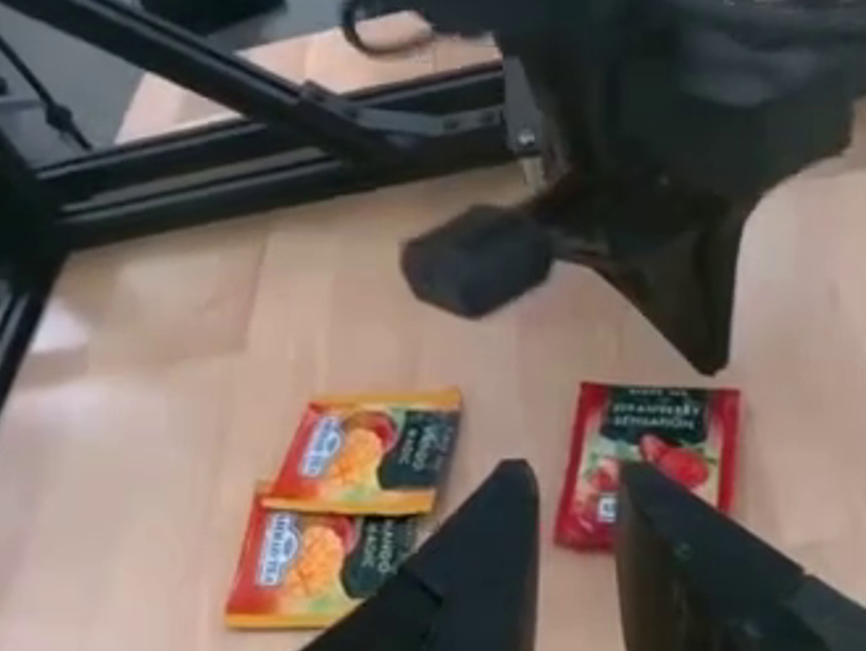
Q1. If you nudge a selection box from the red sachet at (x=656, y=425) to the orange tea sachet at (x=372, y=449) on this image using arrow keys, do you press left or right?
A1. Left

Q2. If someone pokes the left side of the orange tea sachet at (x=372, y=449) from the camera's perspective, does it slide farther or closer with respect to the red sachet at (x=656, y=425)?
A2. Closer

